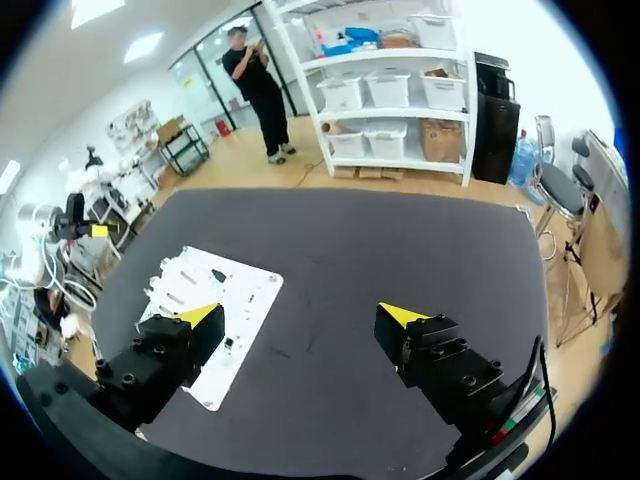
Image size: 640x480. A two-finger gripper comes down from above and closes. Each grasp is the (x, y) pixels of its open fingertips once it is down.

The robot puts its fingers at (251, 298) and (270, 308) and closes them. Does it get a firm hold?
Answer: Yes

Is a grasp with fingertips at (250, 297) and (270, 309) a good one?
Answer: Yes

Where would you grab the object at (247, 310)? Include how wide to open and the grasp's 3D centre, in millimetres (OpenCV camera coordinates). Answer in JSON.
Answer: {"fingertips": [[248, 323], [273, 283]], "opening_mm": 76, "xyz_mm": [-73, 107, 308]}

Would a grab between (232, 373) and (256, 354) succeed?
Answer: No

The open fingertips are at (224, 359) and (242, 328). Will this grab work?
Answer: Yes

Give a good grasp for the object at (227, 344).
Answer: [[228, 358], [241, 332]]

